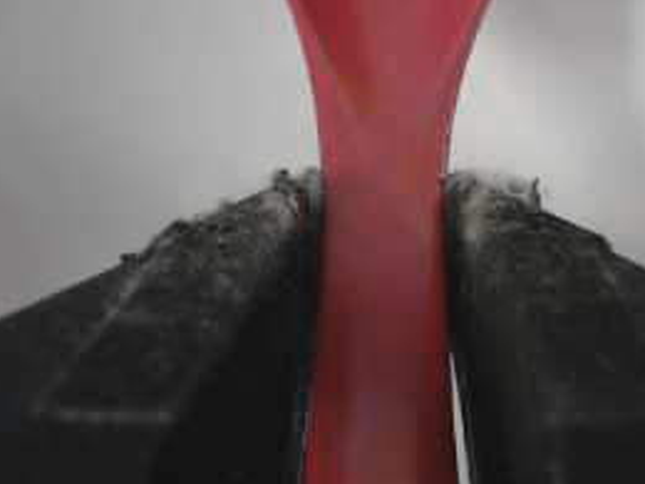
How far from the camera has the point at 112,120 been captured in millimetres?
232

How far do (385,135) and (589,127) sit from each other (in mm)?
61

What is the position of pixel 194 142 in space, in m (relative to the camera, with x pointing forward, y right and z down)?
(0.234, -0.018, -0.014)

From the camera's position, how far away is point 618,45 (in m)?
0.220

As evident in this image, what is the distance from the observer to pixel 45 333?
107 millimetres

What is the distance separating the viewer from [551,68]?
22.4 cm

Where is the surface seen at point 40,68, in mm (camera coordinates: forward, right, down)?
(230, -40, -25)

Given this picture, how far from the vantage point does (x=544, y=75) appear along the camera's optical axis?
225 millimetres

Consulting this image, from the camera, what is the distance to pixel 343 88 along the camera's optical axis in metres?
0.170

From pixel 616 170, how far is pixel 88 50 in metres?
0.077

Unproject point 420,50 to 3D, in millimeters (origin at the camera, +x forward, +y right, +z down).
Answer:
(172, 11, -21)

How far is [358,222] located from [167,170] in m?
0.075

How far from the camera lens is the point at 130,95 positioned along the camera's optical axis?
0.764 ft

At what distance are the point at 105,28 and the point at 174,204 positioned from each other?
0.028m

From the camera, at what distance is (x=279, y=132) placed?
23.4cm

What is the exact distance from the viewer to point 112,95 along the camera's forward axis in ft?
0.763
